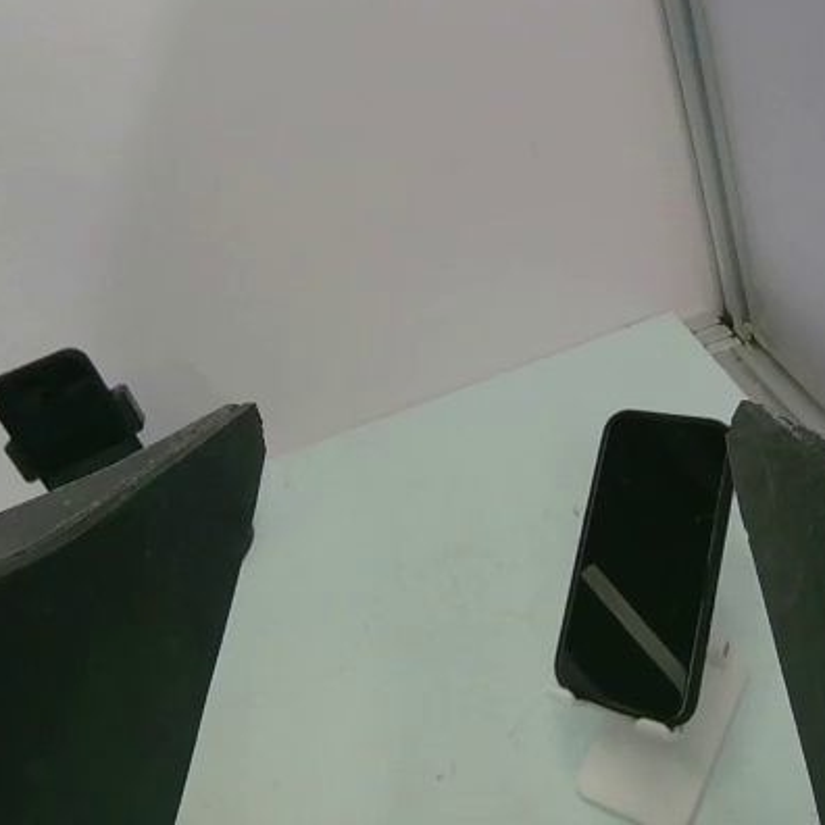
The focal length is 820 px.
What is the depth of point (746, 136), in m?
0.688
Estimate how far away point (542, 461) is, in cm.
69.9
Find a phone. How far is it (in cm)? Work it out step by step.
Location: (630, 657)
Opposite edges: (619, 711), (678, 417)
Size in the image = √((678 − 619)² + (711 − 417)²) = 300 px
Real size ≈ 14.8 cm
Distance from the camera = focal length × real size ÷ size in the image = 820 × 14.8 ÷ 300 = 40.5 cm
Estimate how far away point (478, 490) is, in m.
0.691
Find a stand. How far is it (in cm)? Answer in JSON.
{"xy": [644, 771], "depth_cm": 44.4}
